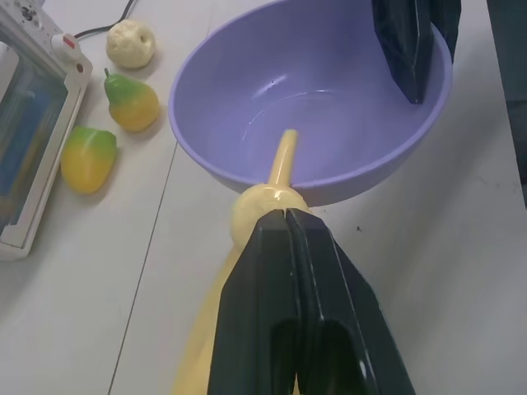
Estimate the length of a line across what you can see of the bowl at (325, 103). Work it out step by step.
Actual size ≈ 13.6 cm
Endpoints: (169, 103), (445, 103)
Size in pixels = 445 − 169 = 276 px
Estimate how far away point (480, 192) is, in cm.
31.9
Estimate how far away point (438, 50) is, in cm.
14.4
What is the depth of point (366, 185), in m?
0.135
